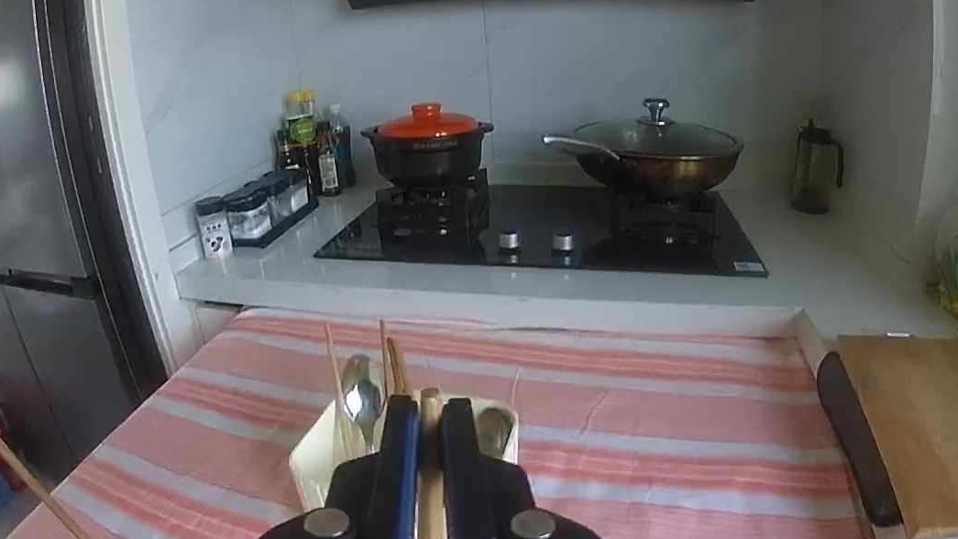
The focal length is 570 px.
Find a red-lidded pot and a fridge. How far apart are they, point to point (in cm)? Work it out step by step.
Red-lidded pot: at (433, 147), depth ≈ 97.7 cm
Fridge: at (5, 168), depth ≈ 93.6 cm
Offset across the image ≈ 90.2 cm
Depth offset = 97.7 − 93.6 = 4.1 cm
Distance = √(offset across the image² + depth offset²) = √(90.2² + 4.1²) = 90.3 cm
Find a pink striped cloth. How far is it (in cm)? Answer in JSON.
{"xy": [672, 445], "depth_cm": 53.4}
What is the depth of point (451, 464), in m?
0.094
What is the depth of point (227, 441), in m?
0.603
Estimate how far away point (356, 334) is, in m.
0.810
